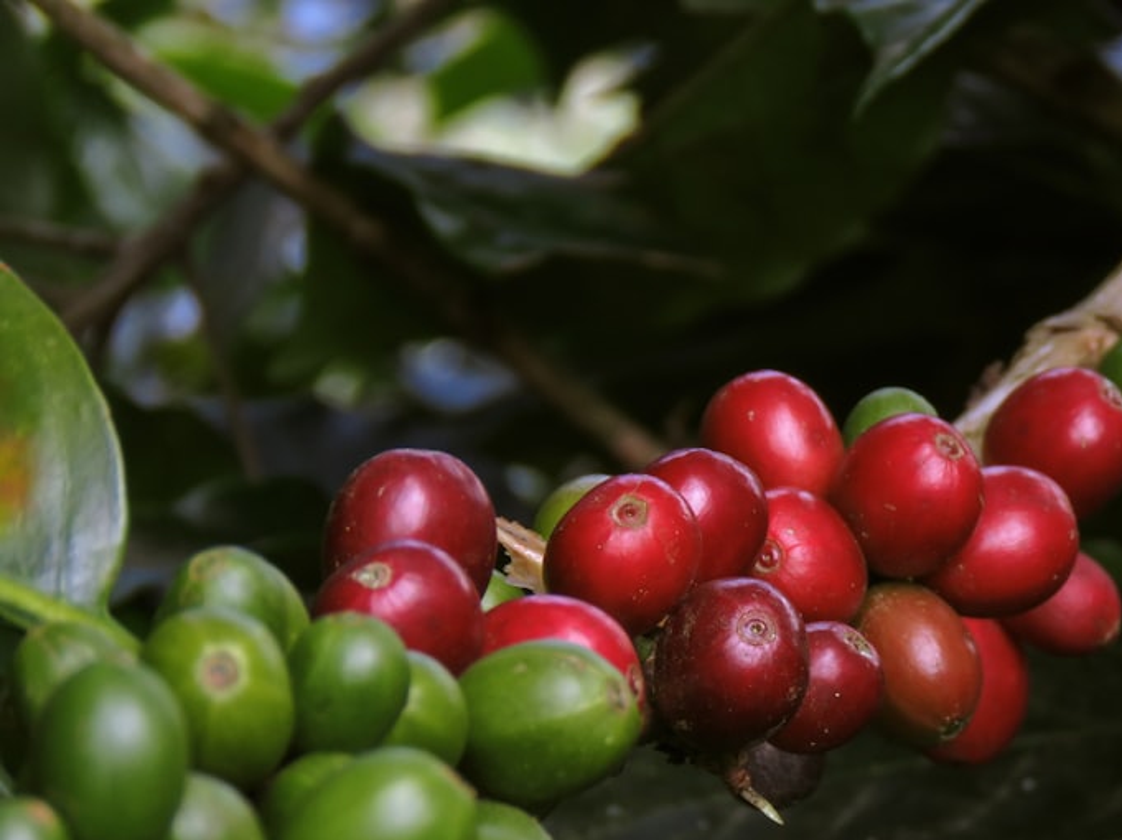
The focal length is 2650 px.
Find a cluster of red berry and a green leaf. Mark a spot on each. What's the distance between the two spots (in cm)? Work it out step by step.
Cluster of red berry: at (770, 567), depth ≈ 22.3 cm
Green leaf: at (916, 807), depth ≈ 30.7 cm
Gap in the image plane ≈ 3.0 cm
Depth gap = 30.7 − 22.3 = 8.4 cm
Distance = √(gap in the image plane² + depth gap²) = √(3.0² + 8.4²) = 8.9 cm
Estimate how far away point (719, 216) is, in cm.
37.0
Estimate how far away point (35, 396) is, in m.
0.218
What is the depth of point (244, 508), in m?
0.343
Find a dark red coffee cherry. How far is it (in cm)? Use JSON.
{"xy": [729, 664], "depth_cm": 20.6}
